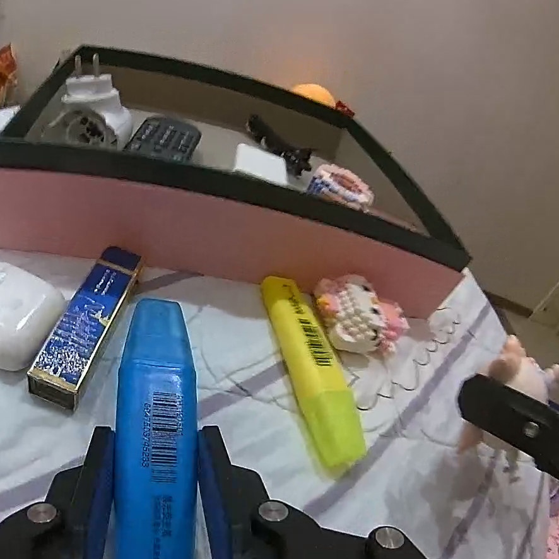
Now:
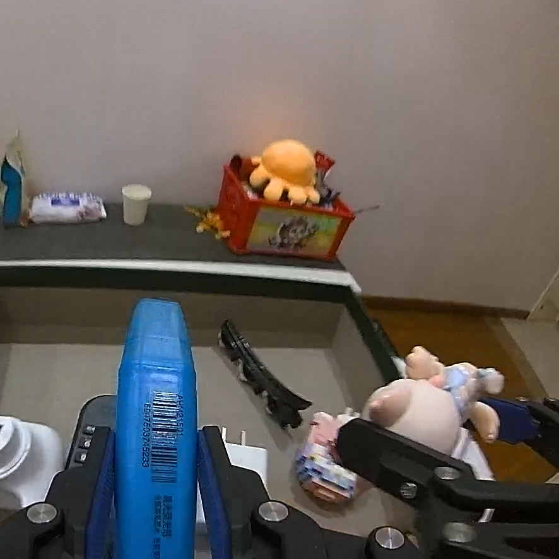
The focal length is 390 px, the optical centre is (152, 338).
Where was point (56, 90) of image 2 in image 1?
[110, 14]
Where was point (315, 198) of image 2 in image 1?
hidden
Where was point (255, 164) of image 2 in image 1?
hidden
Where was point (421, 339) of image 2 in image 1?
hidden
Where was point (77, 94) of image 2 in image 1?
[128, 20]
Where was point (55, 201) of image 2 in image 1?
hidden
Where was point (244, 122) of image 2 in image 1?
[275, 65]
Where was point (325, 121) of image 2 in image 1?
[349, 76]
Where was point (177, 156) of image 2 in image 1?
hidden
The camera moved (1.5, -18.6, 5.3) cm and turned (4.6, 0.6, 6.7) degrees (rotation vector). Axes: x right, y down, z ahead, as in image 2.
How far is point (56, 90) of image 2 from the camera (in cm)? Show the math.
In image 1: (110, 14)
Lens distortion: too large to triangulate
Depth by eye ≈ 79.8 cm
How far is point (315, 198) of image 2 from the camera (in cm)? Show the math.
In image 1: hidden, so can't triangulate
Depth by eye ≈ 87.6 cm
